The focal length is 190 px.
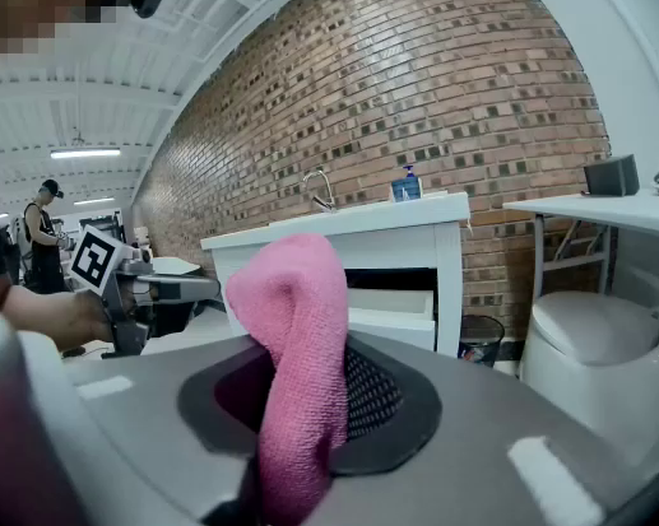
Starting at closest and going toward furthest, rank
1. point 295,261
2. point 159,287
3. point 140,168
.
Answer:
point 295,261 < point 159,287 < point 140,168

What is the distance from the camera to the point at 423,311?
1.492 ft

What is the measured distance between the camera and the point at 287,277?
8.7 centimetres

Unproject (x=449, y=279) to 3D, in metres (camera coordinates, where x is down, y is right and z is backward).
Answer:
(0.040, 0.253, -0.378)

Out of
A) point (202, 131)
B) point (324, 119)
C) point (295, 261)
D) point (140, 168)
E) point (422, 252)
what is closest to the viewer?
point (295, 261)

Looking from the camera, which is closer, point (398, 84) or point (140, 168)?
point (398, 84)

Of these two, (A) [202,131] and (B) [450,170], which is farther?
(A) [202,131]

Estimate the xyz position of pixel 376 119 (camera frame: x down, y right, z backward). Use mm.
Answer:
(-654, 231, -727)

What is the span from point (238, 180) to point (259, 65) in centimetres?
90.0

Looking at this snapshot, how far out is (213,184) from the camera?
1.491 m

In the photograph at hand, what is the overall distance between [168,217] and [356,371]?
354.7cm

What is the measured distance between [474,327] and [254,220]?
1491 mm

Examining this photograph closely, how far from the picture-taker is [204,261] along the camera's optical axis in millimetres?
1972

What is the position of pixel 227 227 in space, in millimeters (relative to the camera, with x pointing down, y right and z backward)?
(-301, -902, -1537)

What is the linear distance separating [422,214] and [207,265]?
2.257m

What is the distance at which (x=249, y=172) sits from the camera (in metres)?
1.220

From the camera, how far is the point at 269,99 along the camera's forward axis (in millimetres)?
952

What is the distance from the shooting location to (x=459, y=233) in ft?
1.122

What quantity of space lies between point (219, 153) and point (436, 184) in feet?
5.444

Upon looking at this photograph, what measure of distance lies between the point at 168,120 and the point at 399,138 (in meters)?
3.210

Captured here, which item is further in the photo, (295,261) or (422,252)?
(422,252)

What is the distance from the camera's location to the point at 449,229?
1.149 feet

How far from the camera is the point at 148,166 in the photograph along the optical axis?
8.660ft
